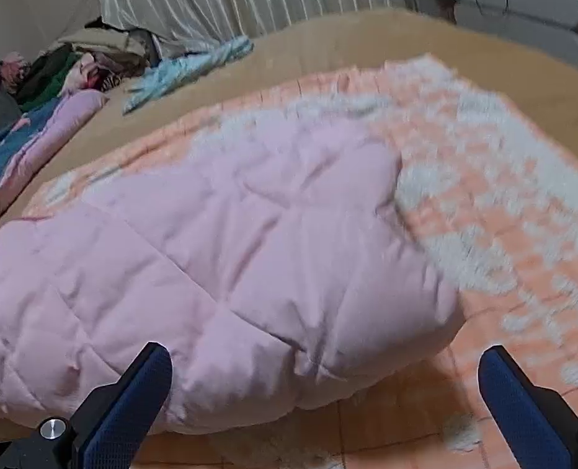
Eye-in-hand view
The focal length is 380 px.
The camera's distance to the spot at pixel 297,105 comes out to 65 cm.
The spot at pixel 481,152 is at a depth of 38 cm.
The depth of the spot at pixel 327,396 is 17 cm.
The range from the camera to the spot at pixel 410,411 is 20 cm.
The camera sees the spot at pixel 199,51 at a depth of 239 cm.
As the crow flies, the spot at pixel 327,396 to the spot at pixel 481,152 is 34 cm.
